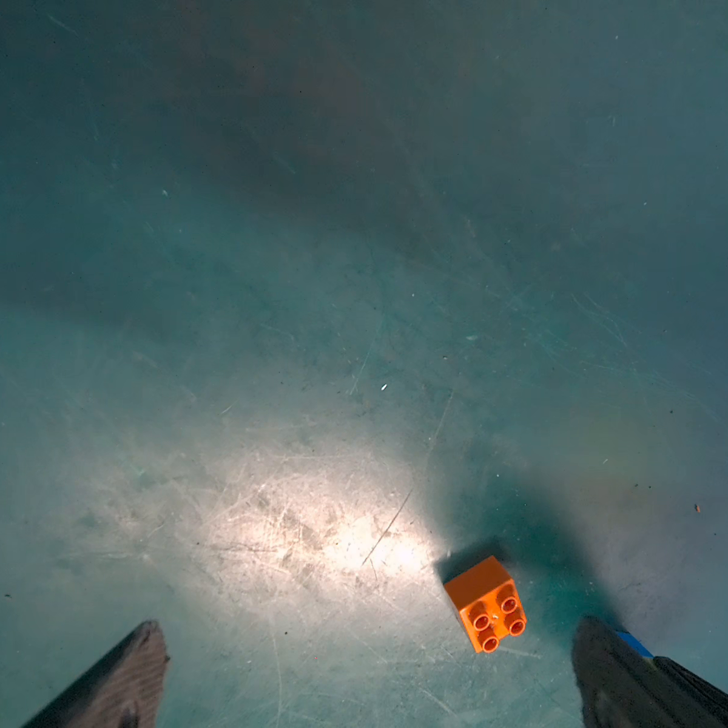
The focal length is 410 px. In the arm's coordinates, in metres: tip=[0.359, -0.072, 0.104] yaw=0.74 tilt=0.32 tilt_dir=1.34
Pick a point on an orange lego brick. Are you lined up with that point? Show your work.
Orange lego brick: pixel (482, 593)
Where the gripper would land: (314, 445)
Offset right in the image: about 0.079 m
Offset up in the image: about -0.077 m
Image right, in the arm's axes = (cos(yaw), sin(yaw)) = (cos(0.74), sin(0.74)) = (0.738, 0.674)
Image up, in the arm's axes = (-sin(yaw), cos(yaw)) = (-0.674, 0.738)
Move = offset right * image right + offset up * image up = 0.079 * (0.738, 0.674) + (-0.077) * (-0.674, 0.738) = (0.110, -0.004) m
Goal = tip + move = (0.359, -0.072) + (0.110, -0.004) = (0.469, -0.076) m
Distance to move = sqrt(0.110^2 + (-0.004)^2) = 0.110 m
Lined up (within 0.02 m)? 0.110 >= 0.02, so no
